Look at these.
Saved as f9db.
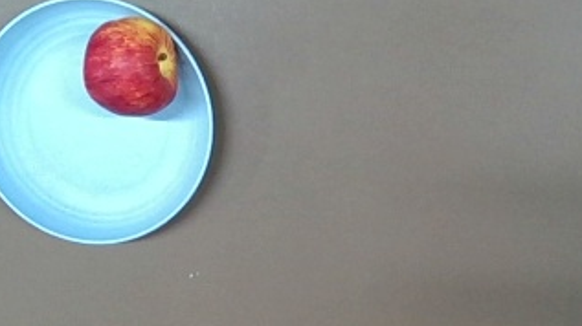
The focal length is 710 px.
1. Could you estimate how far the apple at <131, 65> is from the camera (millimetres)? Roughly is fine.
511mm.
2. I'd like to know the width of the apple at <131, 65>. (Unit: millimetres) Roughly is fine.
69mm.
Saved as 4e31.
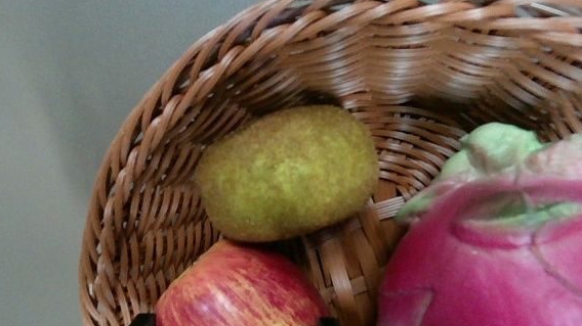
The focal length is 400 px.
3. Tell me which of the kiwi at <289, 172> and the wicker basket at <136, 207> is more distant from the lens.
The wicker basket.
